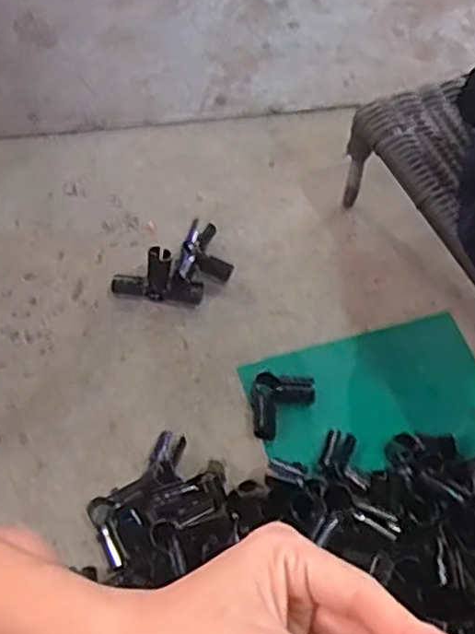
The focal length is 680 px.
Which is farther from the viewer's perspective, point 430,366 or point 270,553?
point 430,366

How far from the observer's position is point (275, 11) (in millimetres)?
1294

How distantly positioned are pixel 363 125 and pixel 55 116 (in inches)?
21.01

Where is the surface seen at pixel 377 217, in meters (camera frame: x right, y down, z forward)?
(0.218, -0.156, 1.077)

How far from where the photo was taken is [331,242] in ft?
3.424

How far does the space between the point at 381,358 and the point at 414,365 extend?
44 millimetres

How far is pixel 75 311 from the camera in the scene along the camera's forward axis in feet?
3.120

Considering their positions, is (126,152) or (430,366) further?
(126,152)

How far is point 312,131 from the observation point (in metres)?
1.152

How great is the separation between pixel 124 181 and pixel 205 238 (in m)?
0.174

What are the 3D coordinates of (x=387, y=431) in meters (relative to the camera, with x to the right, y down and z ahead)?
(0.189, 0.144, 0.903)

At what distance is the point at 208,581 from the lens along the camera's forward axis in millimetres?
311

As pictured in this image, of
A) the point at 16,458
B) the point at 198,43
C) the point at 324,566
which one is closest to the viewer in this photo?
the point at 324,566

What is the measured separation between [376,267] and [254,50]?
1.607 feet

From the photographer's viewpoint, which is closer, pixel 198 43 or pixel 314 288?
pixel 314 288

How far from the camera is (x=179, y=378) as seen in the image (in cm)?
91.5

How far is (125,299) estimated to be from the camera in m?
0.954

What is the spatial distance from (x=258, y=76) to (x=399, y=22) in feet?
1.013

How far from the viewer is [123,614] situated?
0.302 metres

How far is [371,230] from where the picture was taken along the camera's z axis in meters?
1.064

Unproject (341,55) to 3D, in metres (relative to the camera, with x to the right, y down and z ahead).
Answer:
(0.187, -0.473, 1.220)

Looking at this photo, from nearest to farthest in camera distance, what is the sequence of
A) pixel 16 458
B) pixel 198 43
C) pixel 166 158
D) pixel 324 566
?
pixel 324 566, pixel 16 458, pixel 166 158, pixel 198 43

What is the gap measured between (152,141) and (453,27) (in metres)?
0.629
